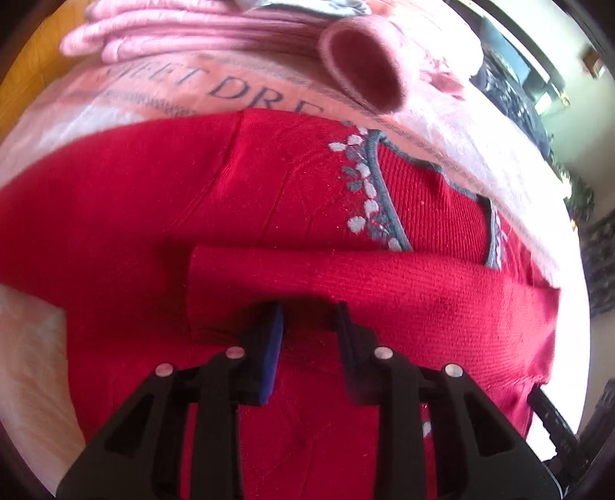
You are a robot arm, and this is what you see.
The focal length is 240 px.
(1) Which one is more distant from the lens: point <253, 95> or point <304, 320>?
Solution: Point <253, 95> lies farther out.
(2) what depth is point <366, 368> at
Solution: Depth: 0.073 m.
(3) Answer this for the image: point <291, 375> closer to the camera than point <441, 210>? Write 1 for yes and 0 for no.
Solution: 1
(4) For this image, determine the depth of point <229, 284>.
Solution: Roughly 0.106 m.
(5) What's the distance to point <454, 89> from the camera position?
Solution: Maybe 0.339 m.
